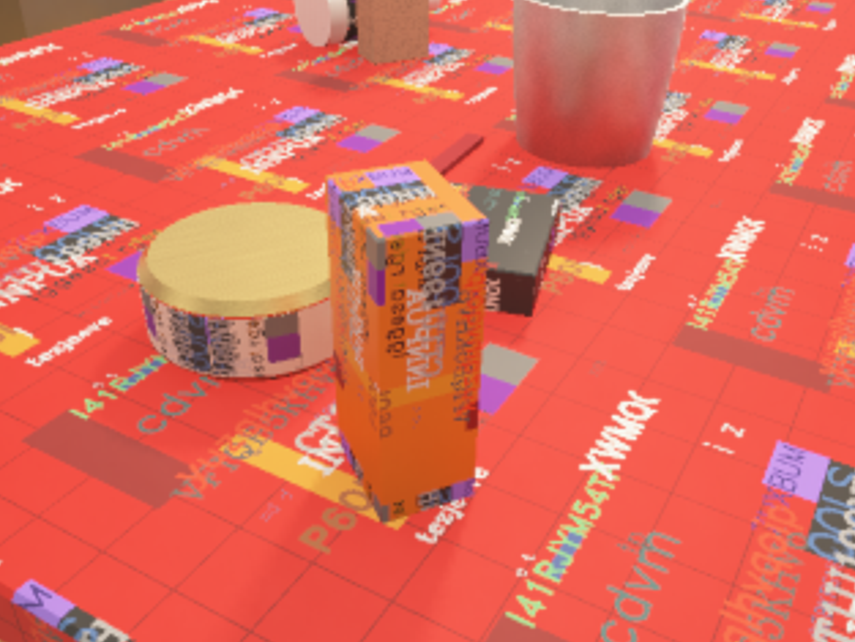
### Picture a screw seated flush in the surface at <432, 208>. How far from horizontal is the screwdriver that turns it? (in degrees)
90

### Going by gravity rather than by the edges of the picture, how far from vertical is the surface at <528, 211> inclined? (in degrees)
90

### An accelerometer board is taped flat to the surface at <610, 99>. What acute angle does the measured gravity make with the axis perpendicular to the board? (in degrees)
84

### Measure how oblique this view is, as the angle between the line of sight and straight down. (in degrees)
56

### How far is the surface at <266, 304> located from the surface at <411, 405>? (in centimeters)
9

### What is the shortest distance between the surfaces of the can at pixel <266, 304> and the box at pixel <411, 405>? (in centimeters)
4

